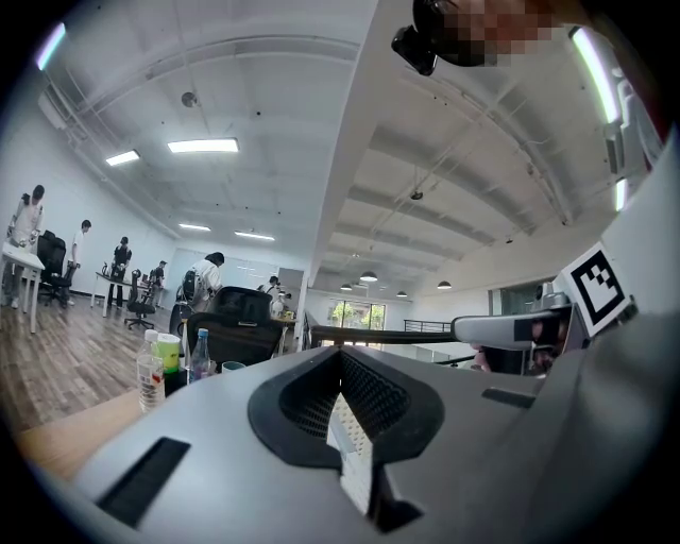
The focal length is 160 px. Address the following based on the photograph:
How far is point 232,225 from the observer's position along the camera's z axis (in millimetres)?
5211

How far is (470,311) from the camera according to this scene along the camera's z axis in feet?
15.294

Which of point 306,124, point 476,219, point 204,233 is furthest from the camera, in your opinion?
point 204,233

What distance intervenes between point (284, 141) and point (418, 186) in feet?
7.569

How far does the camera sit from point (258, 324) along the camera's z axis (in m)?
0.732

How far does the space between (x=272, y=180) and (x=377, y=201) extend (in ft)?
7.929

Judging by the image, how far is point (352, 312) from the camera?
6.228 meters

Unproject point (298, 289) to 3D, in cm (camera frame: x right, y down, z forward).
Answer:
(-133.7, 66.6, 529.5)

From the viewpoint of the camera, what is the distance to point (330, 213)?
1.706 meters

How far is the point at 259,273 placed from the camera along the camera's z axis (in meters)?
5.056

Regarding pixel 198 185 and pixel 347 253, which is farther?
pixel 347 253

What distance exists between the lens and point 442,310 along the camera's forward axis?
5.734 meters

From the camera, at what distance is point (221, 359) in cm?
62.5

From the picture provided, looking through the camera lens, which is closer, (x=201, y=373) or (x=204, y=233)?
(x=201, y=373)

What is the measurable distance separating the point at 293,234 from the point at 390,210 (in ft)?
11.184

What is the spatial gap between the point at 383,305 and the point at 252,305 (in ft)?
20.822

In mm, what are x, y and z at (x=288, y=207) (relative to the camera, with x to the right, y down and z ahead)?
(-1339, -1691, 4110)
